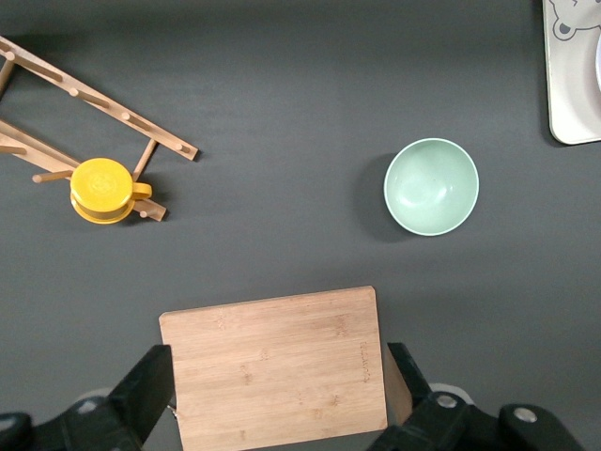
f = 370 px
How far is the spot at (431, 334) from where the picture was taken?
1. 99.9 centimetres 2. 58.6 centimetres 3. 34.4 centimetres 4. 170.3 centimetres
2
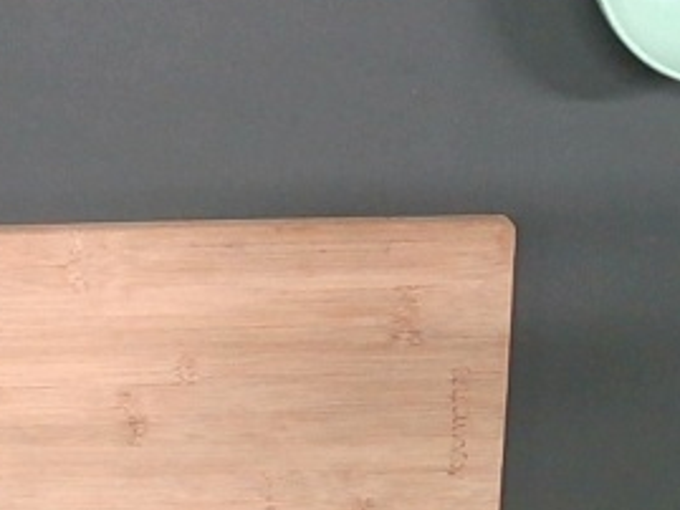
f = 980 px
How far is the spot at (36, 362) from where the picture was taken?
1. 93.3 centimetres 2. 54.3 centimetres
2
